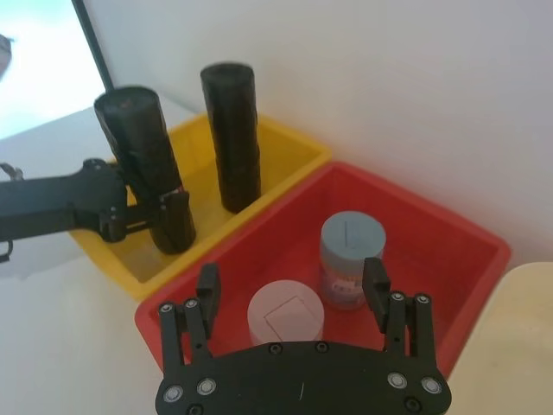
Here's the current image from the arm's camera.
What's the distance from my viewpoint to the pale-lidded jar seen at (286, 319)? Answer: Its depth is about 209 mm.
What's the distance from my viewpoint to the spot at pixel (108, 392)? Answer: Its depth is about 266 mm.
What's the distance from my viewpoint to the spot at pixel (122, 322)? Answer: Its depth is about 305 mm.
